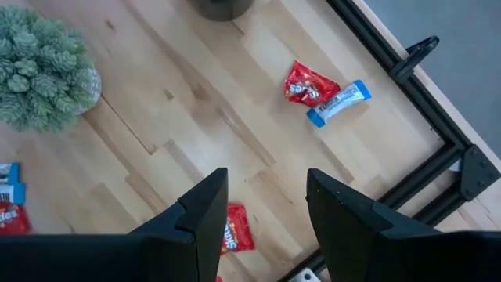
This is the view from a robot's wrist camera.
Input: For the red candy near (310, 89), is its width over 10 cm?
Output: no
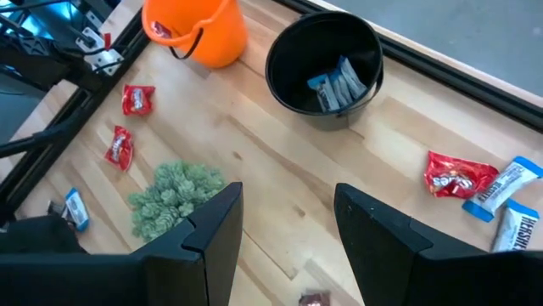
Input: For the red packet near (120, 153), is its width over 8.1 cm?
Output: no
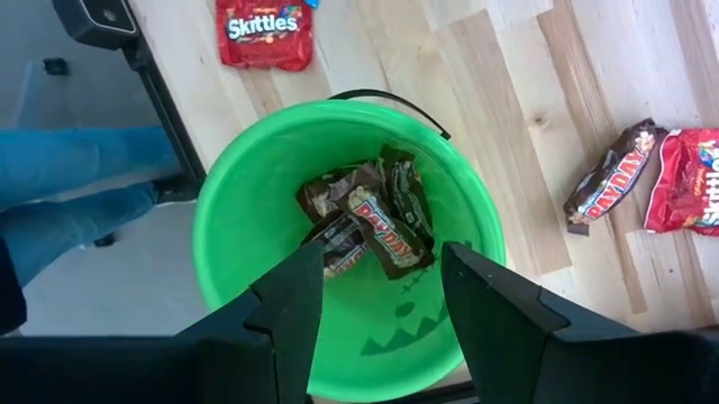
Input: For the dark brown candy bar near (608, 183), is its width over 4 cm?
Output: no
